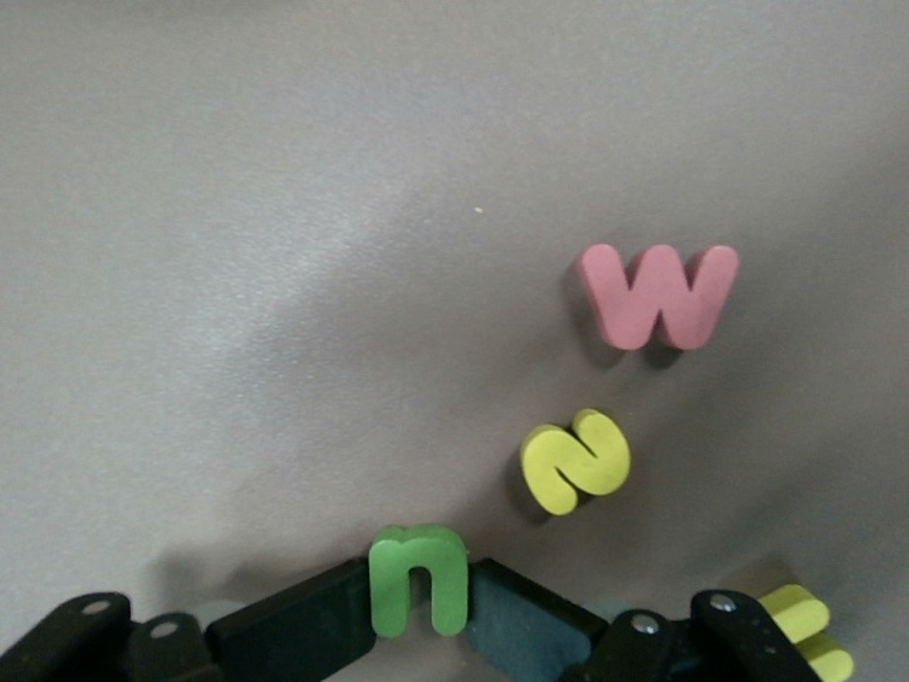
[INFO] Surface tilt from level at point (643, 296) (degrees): 1 degree
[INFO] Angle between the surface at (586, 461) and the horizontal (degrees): 4 degrees
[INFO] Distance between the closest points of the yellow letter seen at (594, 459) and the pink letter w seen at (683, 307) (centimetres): 1.5 cm
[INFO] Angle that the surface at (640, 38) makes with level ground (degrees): 0 degrees
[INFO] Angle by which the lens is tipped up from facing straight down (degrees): 3 degrees
